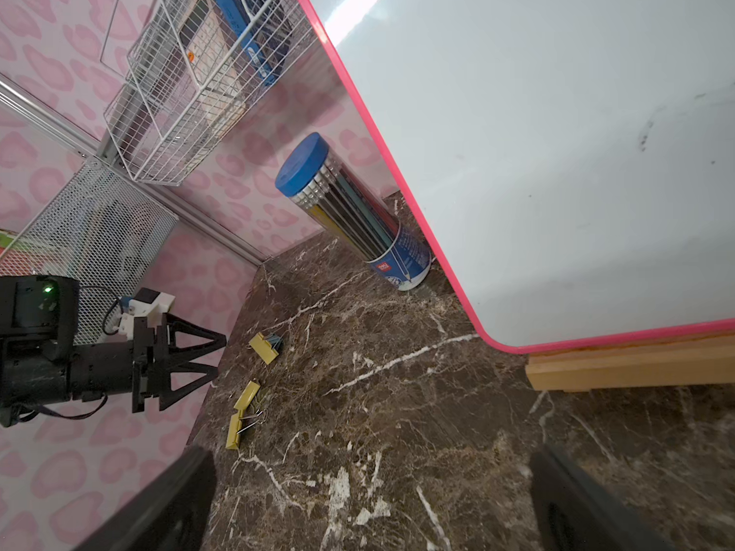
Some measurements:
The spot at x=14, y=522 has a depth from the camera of 20.4 inches.
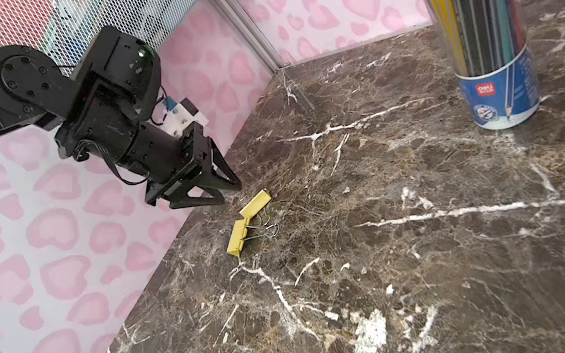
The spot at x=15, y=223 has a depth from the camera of 22.9 inches.
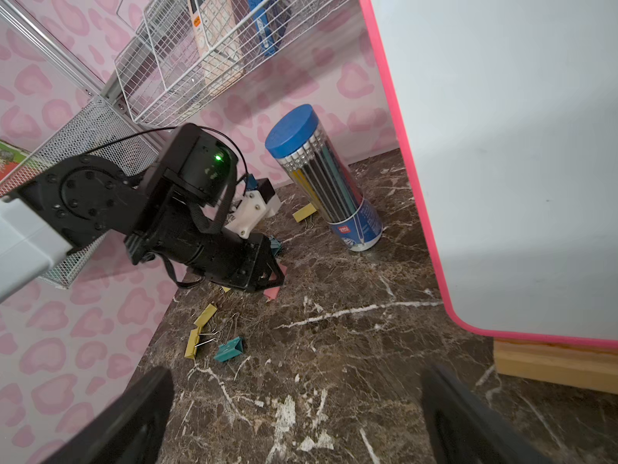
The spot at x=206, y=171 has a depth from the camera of 10.0 inches.
